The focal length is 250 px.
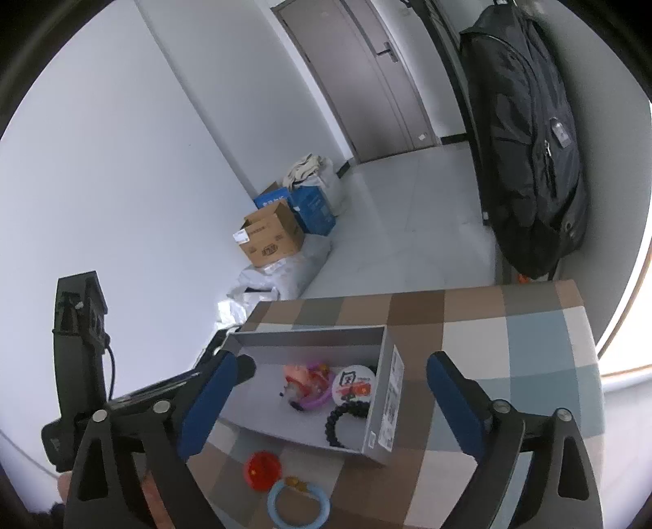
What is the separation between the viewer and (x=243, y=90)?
3.917ft

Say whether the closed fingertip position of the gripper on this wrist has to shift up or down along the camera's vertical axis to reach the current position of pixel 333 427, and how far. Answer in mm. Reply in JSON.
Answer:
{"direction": "down", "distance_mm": 82}

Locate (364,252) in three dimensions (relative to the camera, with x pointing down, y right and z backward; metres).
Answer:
(-0.139, 0.146, -1.145)

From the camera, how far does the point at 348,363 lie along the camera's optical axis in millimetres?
226

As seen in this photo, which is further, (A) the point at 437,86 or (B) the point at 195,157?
(A) the point at 437,86

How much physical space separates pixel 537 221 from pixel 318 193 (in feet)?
3.994

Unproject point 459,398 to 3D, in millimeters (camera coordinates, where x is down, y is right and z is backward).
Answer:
(40, 43, -72)

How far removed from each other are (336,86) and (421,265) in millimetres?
1961

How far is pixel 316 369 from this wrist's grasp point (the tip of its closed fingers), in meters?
0.116

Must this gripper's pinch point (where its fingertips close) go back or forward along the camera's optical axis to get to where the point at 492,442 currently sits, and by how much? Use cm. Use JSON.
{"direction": "back", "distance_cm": 8.1}

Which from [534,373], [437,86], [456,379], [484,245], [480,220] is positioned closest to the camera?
[456,379]

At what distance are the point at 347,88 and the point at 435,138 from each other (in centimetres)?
92.1

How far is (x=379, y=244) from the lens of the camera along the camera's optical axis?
114.3 cm

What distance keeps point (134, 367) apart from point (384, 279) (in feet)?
3.478

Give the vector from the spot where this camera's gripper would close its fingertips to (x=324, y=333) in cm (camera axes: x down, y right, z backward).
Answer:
(0.5, -0.9, -7.8)

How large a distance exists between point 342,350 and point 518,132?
333 mm

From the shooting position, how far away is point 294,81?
64.28 inches

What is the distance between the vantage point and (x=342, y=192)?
1576 millimetres

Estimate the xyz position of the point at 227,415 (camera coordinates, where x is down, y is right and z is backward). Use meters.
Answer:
(0.156, -0.125, -0.248)

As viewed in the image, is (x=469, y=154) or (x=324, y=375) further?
(x=469, y=154)

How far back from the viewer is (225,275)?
3.690 feet

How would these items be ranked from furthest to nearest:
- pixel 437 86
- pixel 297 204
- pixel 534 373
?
pixel 437 86, pixel 297 204, pixel 534 373

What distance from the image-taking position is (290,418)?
21.7cm

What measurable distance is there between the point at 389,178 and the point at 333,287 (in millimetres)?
1120

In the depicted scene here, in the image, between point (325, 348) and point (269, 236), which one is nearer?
point (325, 348)

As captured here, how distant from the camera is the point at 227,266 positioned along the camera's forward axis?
1.136 m

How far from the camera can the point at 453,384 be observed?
78 millimetres
